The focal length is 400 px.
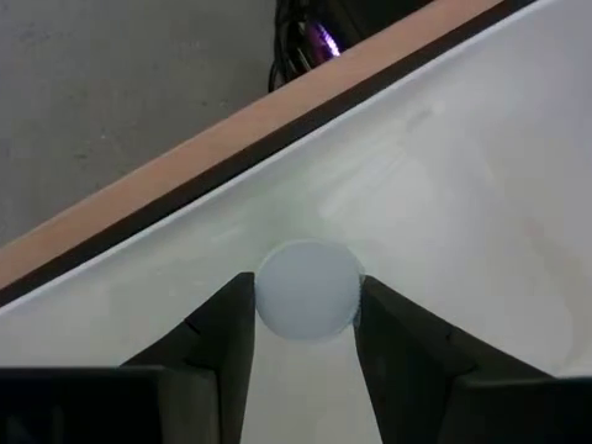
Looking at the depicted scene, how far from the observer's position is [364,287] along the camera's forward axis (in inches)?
3.71

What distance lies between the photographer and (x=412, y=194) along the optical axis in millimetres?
172

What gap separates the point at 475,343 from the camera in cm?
6.8

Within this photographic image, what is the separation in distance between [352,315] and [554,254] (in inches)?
4.92

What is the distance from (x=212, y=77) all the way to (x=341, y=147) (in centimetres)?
60.1

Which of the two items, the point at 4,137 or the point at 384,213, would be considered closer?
the point at 384,213

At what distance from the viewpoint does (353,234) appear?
0.170 meters

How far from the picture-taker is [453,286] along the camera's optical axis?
0.573 ft

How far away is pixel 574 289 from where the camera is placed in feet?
0.581

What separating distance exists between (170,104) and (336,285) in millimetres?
678

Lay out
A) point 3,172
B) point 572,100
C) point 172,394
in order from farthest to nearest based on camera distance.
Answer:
point 3,172
point 572,100
point 172,394

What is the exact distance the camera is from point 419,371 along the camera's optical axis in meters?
0.066

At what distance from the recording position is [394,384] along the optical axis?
3.04 inches

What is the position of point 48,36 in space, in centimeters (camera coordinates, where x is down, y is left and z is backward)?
(-33.4, 44.5, -68.7)

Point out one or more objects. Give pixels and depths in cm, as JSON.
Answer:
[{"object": "round white cap", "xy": [304, 287], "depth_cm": 9.7}]

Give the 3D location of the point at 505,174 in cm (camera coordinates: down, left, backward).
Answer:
(-2.0, -8.8, -17.3)

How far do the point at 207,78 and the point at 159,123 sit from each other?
0.383ft

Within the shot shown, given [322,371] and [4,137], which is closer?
[322,371]
